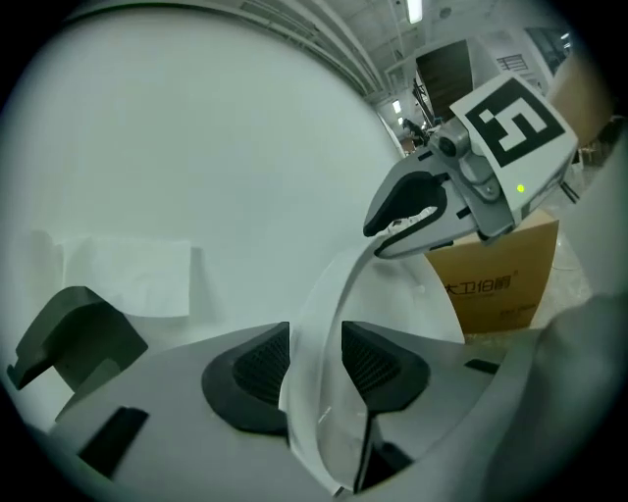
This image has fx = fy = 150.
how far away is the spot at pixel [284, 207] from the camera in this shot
Measured from the camera, the spot at pixel [284, 207] is 0.302 metres away.

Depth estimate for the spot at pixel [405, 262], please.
The spot at pixel [405, 262] has a depth from the camera of 0.230 metres.

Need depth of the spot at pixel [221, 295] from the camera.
The distance between the camera and the spot at pixel [221, 295] comes out to 0.192 metres.

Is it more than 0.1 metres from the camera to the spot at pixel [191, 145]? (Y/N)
Y

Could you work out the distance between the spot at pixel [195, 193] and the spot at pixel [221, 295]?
The distance from the spot at pixel [195, 193] to the spot at pixel [221, 295] is 0.162 metres.

